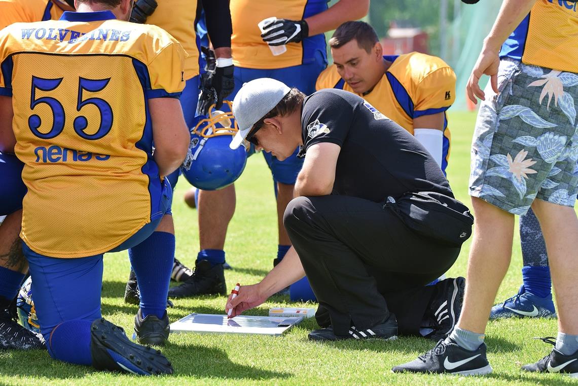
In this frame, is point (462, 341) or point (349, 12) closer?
point (462, 341)

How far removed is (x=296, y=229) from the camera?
6.54 meters

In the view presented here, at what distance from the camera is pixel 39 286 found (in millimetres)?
5883

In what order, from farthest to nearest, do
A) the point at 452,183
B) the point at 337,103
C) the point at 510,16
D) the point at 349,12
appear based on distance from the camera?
the point at 452,183 > the point at 349,12 > the point at 337,103 > the point at 510,16

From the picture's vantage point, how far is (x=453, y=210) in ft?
21.1

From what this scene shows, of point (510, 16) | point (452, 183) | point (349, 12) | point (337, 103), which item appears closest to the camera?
point (510, 16)

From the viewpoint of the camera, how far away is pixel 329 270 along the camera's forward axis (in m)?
6.59

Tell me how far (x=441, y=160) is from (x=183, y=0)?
5.98 ft

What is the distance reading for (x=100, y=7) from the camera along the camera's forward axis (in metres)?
6.04

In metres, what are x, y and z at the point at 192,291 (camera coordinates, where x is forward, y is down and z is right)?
(8.91, 0.58, -0.57)

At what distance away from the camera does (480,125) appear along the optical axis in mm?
5629

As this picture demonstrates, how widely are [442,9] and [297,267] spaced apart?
65.9 metres

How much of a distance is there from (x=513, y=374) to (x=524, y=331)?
152cm

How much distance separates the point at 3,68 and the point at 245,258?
561 cm

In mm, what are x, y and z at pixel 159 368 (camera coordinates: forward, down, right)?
(5488, 638, -468)

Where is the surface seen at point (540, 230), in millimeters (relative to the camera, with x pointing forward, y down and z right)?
(8055, 199, 1338)

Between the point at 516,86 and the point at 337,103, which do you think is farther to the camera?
the point at 337,103

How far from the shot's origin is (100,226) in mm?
5797

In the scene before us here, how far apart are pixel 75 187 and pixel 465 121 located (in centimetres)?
3838

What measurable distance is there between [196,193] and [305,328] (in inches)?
178

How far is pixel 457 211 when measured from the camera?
6.49 meters

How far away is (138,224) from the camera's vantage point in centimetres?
594

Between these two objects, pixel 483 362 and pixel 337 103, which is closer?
pixel 483 362
